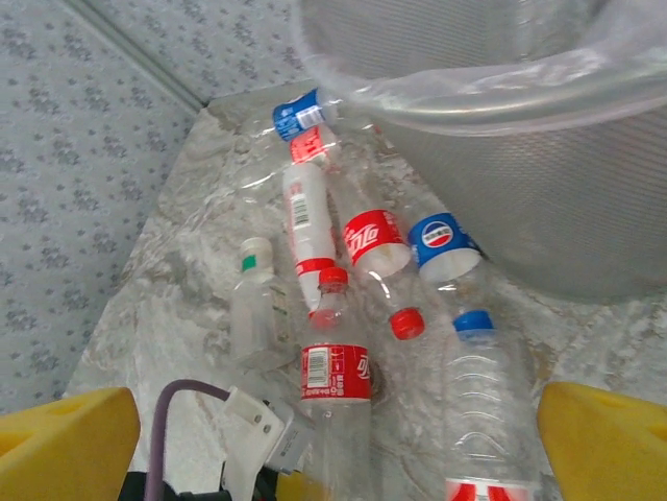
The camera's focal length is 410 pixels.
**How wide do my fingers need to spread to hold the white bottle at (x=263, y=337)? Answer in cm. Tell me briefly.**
roughly 6.8 centimetres

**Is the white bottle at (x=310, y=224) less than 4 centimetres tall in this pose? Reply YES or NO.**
NO

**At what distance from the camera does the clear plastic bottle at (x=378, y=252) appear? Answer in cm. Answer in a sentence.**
It's 40.2 centimetres away.

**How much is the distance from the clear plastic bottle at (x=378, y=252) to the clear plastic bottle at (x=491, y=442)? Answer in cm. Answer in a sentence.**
I'd say 19.0 centimetres.

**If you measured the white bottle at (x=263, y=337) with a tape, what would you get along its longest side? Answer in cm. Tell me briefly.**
Probably 16.4 centimetres.

